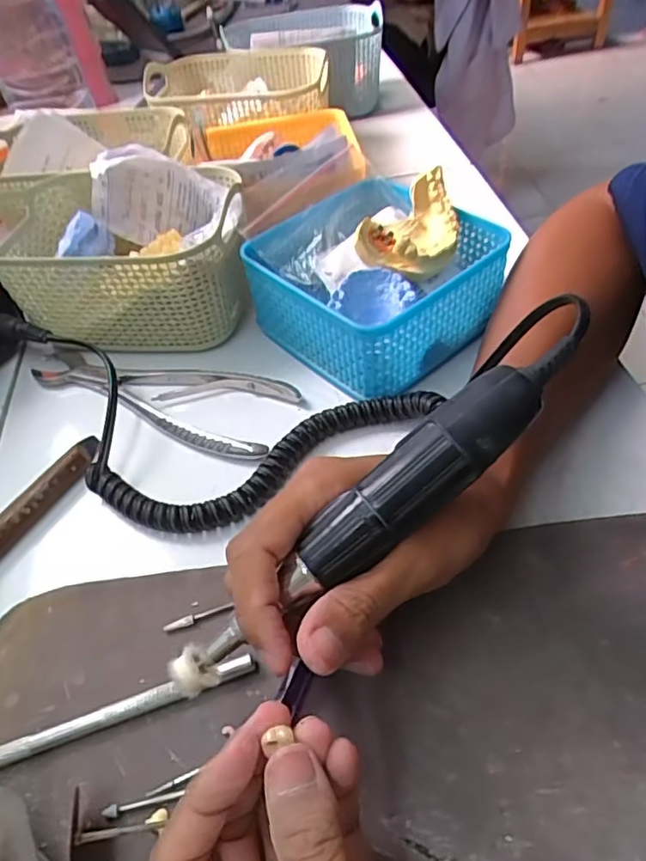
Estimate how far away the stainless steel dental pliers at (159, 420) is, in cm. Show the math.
Opposite edges: (52, 355), (303, 401)
Actual span parallel to the image plane ≈ 16.6 cm
Span in pixels = √((303 − 52)² + (401 − 355)²) = 255 px
Focal length ≈ 590 px
Distance = focal length × actual span ÷ span in pixels = 590 × 16.6 ÷ 255 = 38.4 cm
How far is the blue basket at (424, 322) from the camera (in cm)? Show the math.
Opposite edges: (240, 252), (508, 252)
Actual span parallel to the image plane ≈ 18.0 cm
Span in pixels = 508 − 240 = 268 px
Distance = focal length × actual span ÷ span in pixels = 590 × 18.0 ÷ 268 = 39.6 cm
